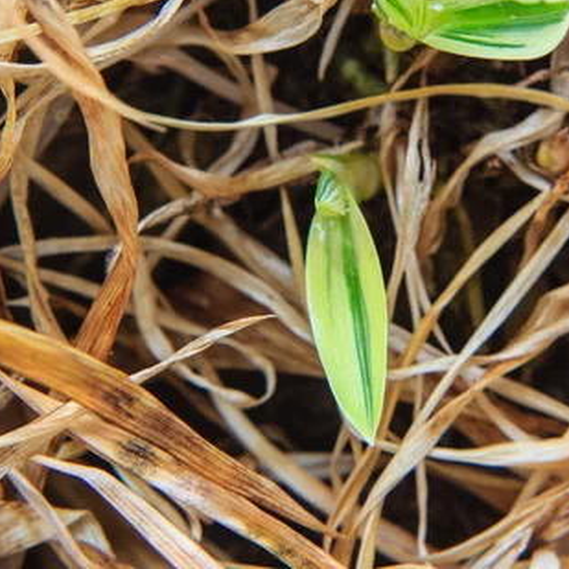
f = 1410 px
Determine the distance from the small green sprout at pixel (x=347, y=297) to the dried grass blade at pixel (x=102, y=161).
Roughly 1.6 in.
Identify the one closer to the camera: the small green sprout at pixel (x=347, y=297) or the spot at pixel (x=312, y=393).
The small green sprout at pixel (x=347, y=297).
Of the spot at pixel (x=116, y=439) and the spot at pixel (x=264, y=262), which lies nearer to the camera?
The spot at pixel (x=116, y=439).
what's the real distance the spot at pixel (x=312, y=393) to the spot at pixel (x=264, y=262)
Roughly 1.0 in.
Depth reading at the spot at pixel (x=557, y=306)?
Roughly 8.5 in.
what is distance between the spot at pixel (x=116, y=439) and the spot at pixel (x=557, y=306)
Roughly 2.7 in.
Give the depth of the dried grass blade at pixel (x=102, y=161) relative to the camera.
Roughly 7.5 in.
